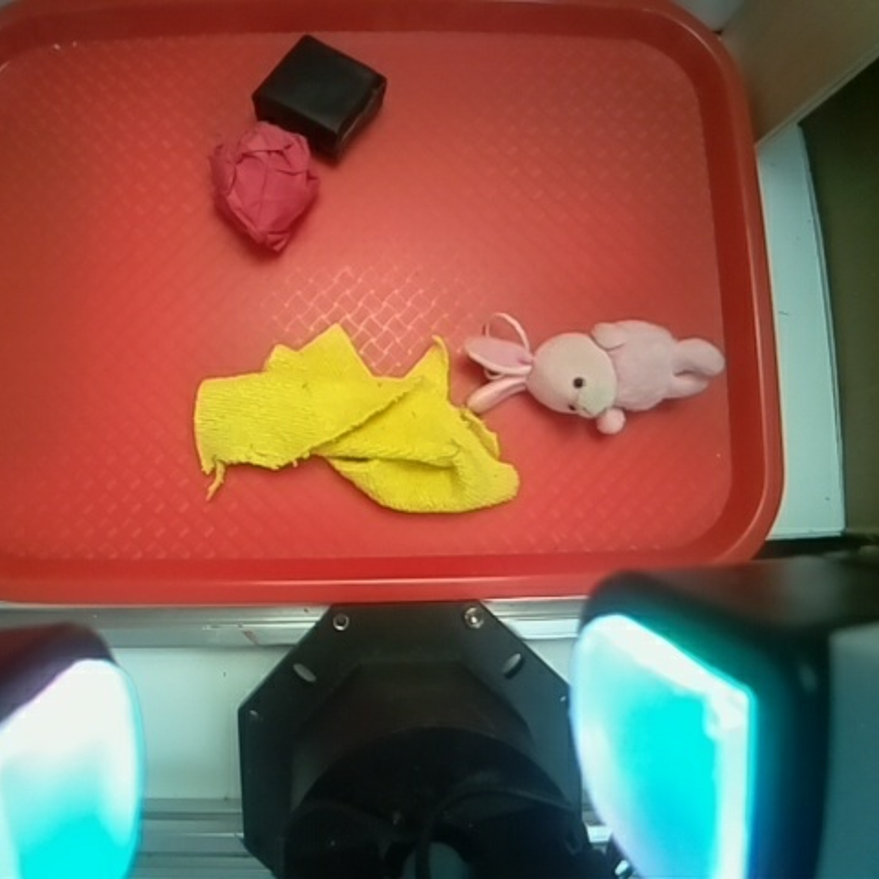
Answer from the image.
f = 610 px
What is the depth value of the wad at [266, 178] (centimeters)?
27.1 cm.

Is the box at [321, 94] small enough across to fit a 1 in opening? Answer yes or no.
No.

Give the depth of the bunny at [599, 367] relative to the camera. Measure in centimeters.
26.5 cm.

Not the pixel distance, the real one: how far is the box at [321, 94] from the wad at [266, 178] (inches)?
1.9 in.

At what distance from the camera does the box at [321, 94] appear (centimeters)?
27.1 cm.

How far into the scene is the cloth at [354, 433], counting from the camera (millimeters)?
273 mm.

